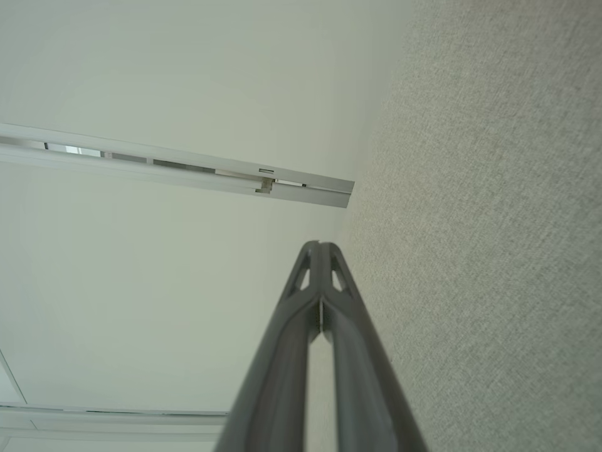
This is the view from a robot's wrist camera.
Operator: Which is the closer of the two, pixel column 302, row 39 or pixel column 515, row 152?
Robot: Pixel column 515, row 152
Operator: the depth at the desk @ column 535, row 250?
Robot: Approx. 5.6 inches
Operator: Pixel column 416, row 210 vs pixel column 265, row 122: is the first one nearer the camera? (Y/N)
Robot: Y
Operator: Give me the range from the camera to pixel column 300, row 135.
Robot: Approx. 25.7 inches
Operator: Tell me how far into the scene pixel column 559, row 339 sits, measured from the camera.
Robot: Approx. 5.0 inches
